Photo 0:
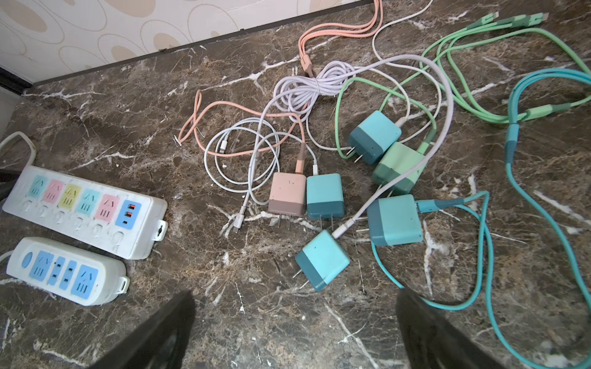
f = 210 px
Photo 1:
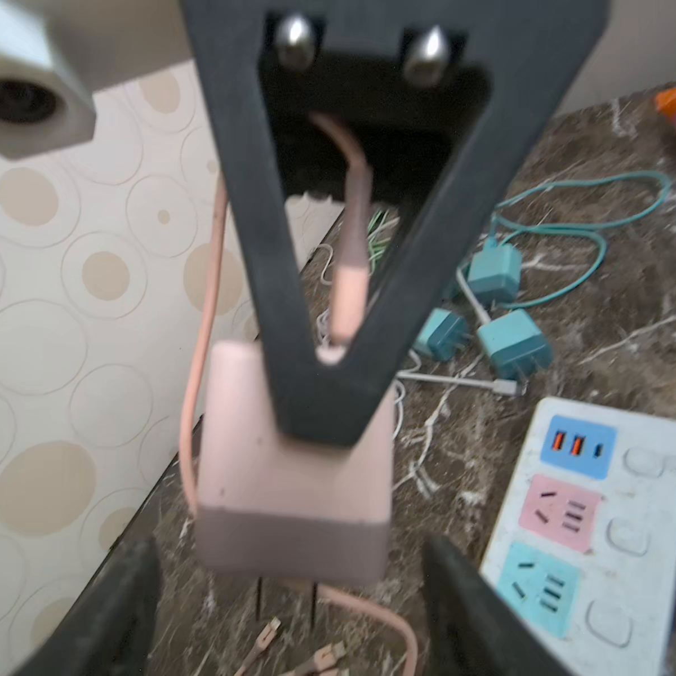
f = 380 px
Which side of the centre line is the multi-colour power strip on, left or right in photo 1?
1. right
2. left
1.
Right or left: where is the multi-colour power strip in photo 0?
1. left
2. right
1.
